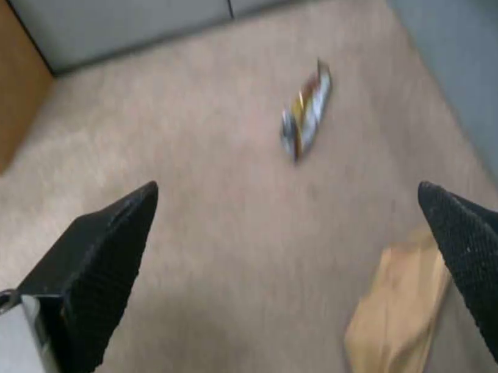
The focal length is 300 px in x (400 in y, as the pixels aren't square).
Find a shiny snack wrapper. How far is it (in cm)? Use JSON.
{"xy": [302, 119], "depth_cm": 53.5}
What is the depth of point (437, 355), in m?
0.32
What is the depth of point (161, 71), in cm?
79.9
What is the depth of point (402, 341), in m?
0.33
